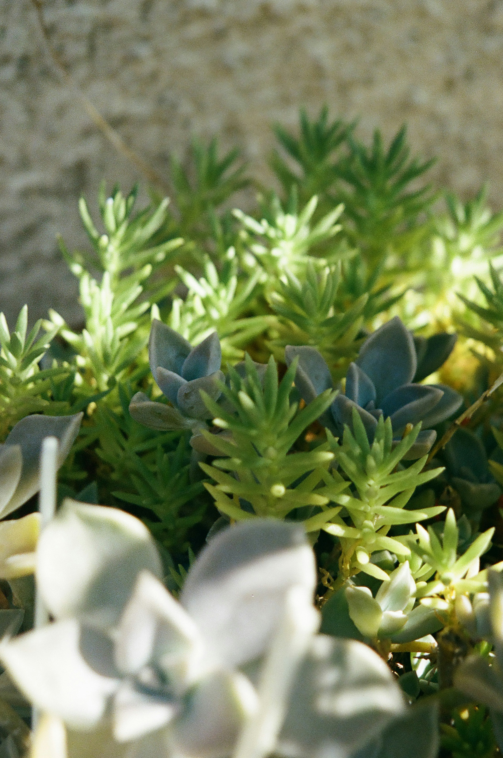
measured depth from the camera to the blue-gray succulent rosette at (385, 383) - 363 mm
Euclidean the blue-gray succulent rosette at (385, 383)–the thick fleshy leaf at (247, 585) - 123 mm
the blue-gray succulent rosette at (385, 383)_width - 57 mm
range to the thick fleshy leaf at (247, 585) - 262 mm
